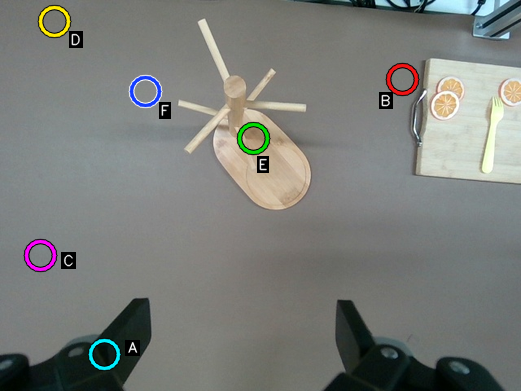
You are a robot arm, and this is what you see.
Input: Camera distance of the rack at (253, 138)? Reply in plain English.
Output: It's 615 millimeters away.
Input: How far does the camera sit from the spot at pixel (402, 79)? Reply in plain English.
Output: Looks like 646 millimeters.
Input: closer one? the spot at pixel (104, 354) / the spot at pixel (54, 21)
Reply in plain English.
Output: That's the spot at pixel (104, 354).
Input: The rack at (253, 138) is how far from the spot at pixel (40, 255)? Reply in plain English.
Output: Best guess: 468 millimeters.
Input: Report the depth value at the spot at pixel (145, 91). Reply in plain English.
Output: That's 604 millimeters.
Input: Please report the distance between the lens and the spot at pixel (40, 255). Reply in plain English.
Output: 602 millimeters, roughly.
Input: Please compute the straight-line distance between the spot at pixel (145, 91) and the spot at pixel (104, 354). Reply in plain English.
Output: Roughly 582 millimeters in a straight line.
